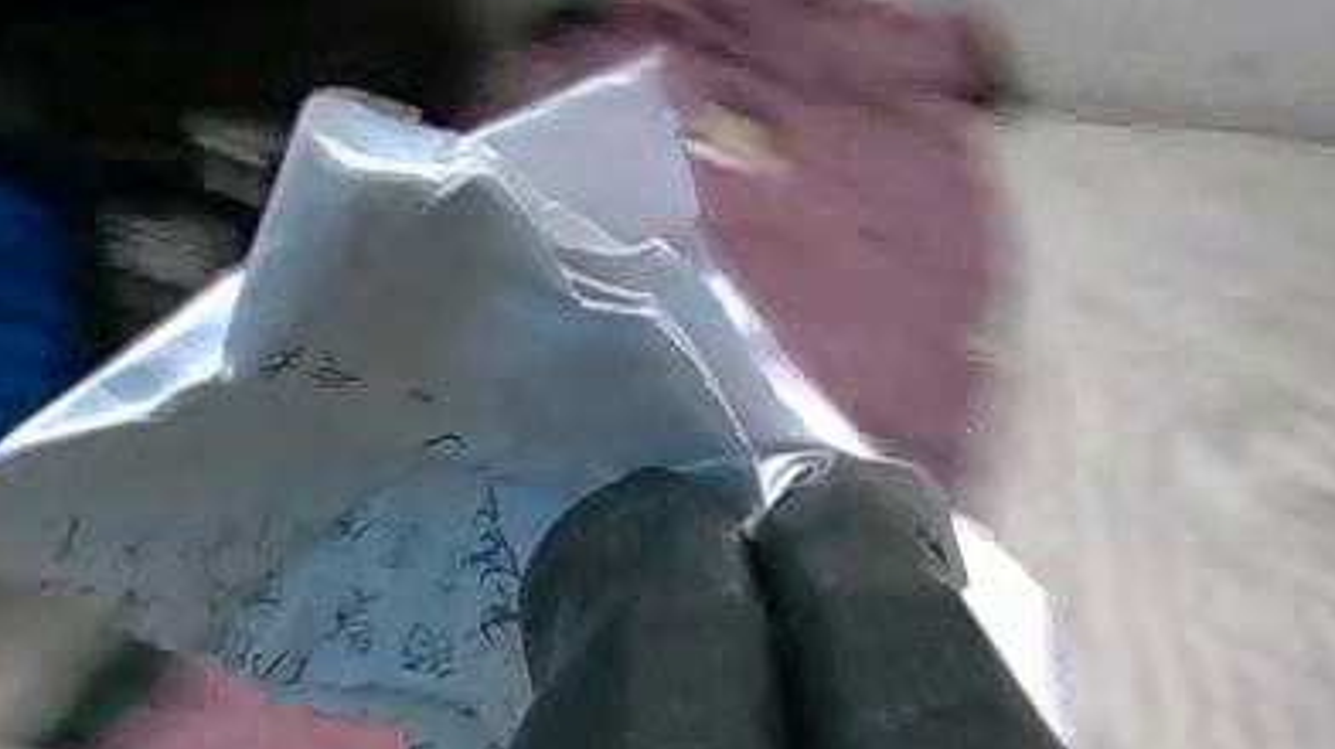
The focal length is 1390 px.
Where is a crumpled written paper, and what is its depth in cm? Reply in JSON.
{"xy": [403, 400], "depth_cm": 10.1}
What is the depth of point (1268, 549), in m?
0.742
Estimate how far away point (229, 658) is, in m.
0.115
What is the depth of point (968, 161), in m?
1.122
